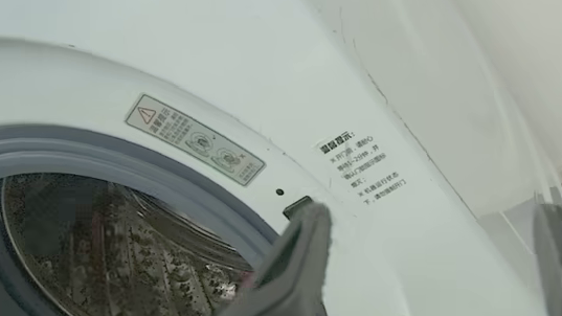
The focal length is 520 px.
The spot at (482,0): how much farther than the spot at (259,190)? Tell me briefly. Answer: It's 43.3 centimetres deeper.
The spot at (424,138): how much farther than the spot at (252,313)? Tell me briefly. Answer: It's 21.1 centimetres deeper.
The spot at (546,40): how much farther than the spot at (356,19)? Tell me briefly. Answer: It's 47.4 centimetres deeper.
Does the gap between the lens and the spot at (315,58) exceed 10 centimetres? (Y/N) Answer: Y.
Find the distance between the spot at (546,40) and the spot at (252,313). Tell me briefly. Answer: Estimated: 84.8 centimetres.
